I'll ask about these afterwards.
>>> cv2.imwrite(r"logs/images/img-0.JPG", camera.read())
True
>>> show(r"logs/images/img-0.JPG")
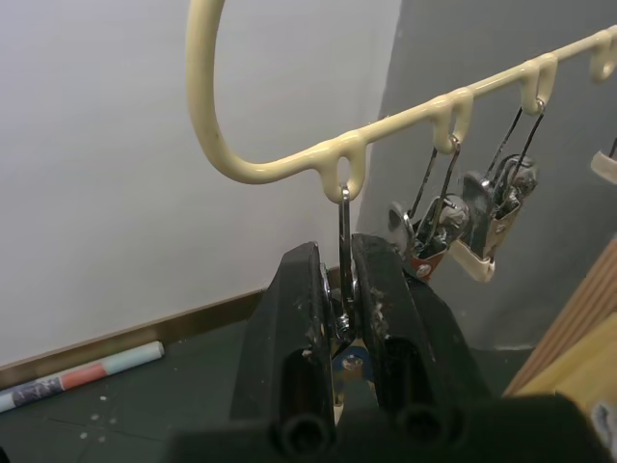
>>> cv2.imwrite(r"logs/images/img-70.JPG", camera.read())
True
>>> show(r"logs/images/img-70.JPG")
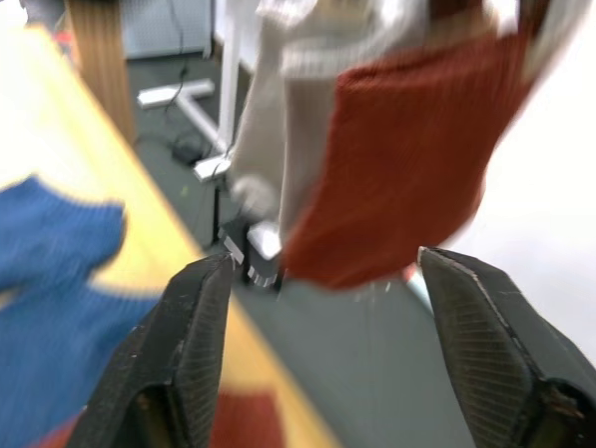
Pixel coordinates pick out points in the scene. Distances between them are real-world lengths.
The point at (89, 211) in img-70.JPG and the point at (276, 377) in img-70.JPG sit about 172 mm from each other.
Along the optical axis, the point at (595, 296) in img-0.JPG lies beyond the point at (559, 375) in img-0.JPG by 143 mm.
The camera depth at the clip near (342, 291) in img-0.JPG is 91 mm.
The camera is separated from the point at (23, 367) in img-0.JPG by 869 mm.
